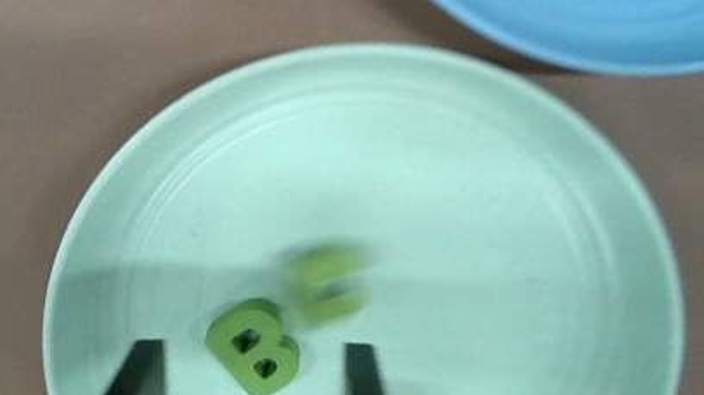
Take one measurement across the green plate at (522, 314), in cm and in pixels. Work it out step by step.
Physical size ~ 19.2 cm
Edges: (44, 349), (664, 234)
Size in pixels = sqrt((664 - 44)**2 + (349 - 234)**2) = 631 px
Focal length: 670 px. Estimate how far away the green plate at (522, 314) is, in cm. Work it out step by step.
Depth = focal length * physical size / size in pixels = 670 * 19.2 / 631 = 20.4 cm
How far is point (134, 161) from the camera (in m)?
0.199
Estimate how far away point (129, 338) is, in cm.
22.6
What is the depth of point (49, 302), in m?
0.204
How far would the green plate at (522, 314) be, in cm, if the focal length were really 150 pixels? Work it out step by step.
Depth = focal length * physical size / size in pixels = 150 * 19.2 / 631 = 4.6 cm
